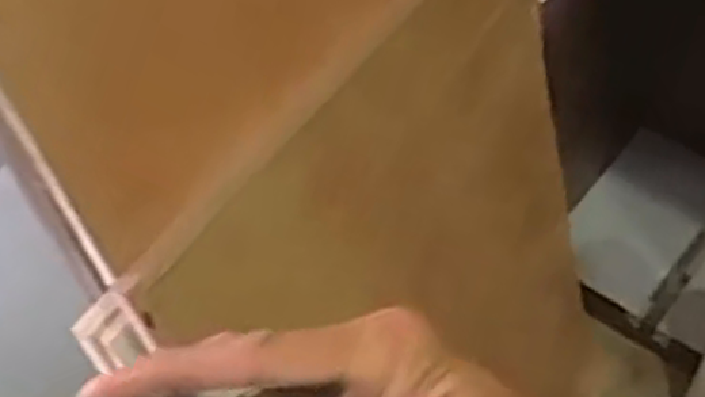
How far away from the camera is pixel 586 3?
163.0cm

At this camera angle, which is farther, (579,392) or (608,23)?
(608,23)

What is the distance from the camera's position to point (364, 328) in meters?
0.298

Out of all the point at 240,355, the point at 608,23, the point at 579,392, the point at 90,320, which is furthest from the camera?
the point at 608,23

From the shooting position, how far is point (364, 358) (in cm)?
29.2

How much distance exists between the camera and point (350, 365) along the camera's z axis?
291 millimetres

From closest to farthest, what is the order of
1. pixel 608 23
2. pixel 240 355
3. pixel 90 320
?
pixel 240 355, pixel 90 320, pixel 608 23

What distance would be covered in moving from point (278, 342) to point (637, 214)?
1347 mm

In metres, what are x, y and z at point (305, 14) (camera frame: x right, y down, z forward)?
(-0.044, -0.173, 0.987)

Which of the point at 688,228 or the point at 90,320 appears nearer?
the point at 90,320

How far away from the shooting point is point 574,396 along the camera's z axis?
1.516 meters

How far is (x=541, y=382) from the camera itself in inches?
59.27

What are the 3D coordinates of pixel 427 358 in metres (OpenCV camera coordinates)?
(0.021, 0.045, 0.297)

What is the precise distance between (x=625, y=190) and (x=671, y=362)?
0.262m

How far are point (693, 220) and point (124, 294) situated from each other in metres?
1.080

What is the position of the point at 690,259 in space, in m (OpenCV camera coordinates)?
(0.505, 0.091, 1.559)

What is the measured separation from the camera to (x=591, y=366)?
1526 millimetres

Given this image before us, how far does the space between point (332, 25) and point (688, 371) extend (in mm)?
842

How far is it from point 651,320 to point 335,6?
792 mm

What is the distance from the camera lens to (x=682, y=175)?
5.234ft

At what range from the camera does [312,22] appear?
995mm

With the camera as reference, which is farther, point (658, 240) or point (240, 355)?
point (658, 240)

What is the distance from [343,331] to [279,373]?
0.075 ft
